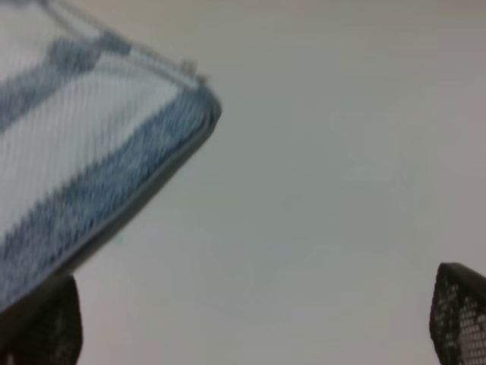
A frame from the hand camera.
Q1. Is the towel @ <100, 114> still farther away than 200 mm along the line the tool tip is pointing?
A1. Yes.

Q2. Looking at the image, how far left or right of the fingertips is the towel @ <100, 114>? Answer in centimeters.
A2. 13.2 to the left

